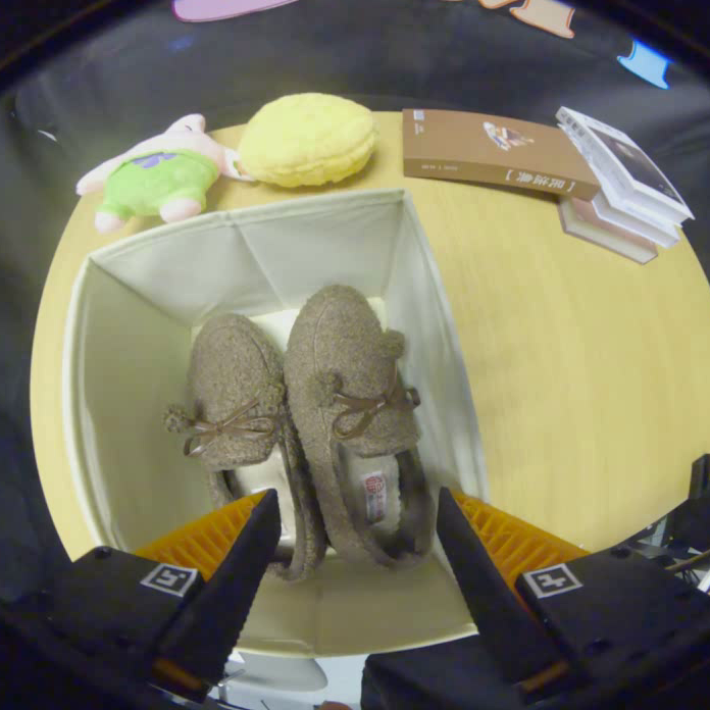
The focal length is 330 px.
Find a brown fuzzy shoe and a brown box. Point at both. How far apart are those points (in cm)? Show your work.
Brown fuzzy shoe: pixel (352, 403), depth ≈ 17.7 cm
Brown box: pixel (466, 146), depth ≈ 31.9 cm
Gap in the image plane ≈ 37.2 cm
Depth gap = 31.9 - 17.7 = 14.2 cm
Straight-line distance = √(gap in the image plane² + depth gap²) = √(37.2² + 14.2²) = 39.8 cm
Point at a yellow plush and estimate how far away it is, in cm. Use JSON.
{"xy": [311, 131], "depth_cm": 25.2}
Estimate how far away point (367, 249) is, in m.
0.207
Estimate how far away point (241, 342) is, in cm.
22.1
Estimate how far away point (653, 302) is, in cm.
35.4
